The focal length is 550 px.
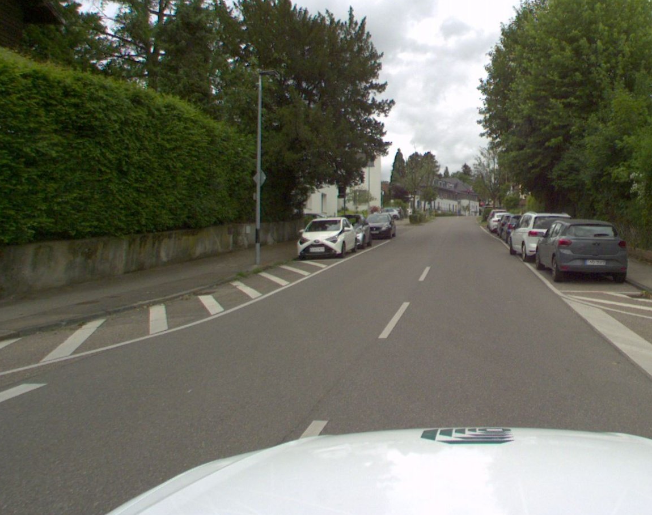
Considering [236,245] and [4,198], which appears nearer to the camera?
[4,198]

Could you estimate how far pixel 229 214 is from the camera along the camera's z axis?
21519mm

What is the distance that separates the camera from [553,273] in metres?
13.9

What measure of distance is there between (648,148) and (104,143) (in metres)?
13.7

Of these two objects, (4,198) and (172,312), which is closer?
(172,312)

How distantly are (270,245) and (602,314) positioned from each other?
773 inches

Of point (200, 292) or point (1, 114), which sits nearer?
point (1, 114)

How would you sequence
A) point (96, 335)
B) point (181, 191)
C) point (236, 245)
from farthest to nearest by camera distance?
1. point (236, 245)
2. point (181, 191)
3. point (96, 335)

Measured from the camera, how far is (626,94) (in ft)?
64.9

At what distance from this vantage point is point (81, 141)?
13.4 meters

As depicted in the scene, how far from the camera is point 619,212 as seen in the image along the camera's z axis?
60.5 ft

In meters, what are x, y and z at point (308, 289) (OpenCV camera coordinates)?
(-0.25, 0.68, 12.57)

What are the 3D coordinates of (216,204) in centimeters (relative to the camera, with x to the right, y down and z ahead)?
(-351, -185, 2032)

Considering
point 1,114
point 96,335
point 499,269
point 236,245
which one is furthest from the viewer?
point 236,245

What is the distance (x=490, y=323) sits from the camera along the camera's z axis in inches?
315

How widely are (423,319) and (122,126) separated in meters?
9.63

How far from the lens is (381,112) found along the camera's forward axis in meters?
30.5

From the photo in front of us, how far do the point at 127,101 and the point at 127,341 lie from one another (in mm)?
8397

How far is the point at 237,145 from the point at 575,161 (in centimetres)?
1548

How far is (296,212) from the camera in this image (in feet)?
99.4

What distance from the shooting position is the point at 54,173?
42.6ft

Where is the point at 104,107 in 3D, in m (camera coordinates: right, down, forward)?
(-4.76, -3.40, 13.79)

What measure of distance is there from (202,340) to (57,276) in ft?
23.1
